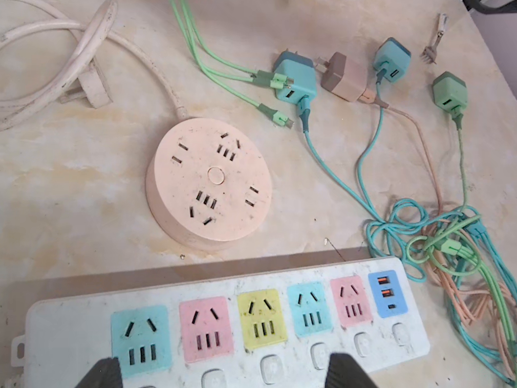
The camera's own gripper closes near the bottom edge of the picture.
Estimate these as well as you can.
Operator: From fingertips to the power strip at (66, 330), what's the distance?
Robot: 13.3 centimeters
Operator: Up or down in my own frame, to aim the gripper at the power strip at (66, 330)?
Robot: down
